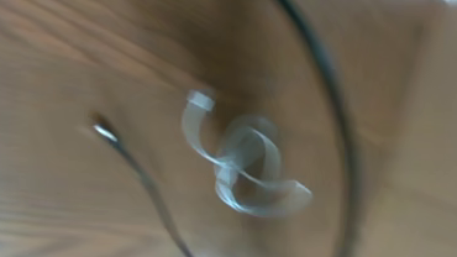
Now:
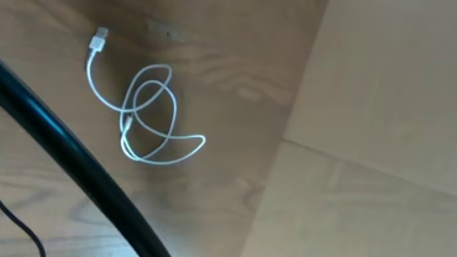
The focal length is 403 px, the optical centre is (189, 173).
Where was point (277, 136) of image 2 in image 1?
[378, 182]
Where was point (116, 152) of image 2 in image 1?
[217, 201]
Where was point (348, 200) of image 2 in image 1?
out of view
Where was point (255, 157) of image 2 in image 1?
[355, 204]
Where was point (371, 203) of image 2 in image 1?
out of view
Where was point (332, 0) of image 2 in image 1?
[433, 39]
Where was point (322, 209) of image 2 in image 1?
out of view
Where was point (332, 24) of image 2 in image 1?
[435, 62]
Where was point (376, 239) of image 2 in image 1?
out of view
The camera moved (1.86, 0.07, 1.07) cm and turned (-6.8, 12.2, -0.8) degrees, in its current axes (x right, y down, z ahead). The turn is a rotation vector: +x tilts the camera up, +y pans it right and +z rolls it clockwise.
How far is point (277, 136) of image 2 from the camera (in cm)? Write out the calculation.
Same point in image 1: (378, 182)
Lens distortion: small
With the camera's turn undone = (378, 182) rotated by (6.8, -12.2, 0.8) degrees = (282, 137)
Disparity in x = 282 - 277 = 5 px, too small to triangulate
Depth by eye ≈ 93.6 cm
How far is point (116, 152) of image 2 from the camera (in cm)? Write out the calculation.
Same point in image 1: (217, 201)
Lens distortion: small
With the camera's turn undone = (217, 201) rotated by (6.8, -12.2, 0.8) degrees = (131, 153)
Disparity in x = 131 - 116 = 15 px
Pixels from centre = 131 - 189 = -58 px
Depth = (focal length · move right - pixels from centre · move ahead) / disparity = (403 · 1.86 - (-58) · 1.07) / 15 = (749.58 - (-62.06)) / 15 = 811.64 / 15 = 54.1 cm
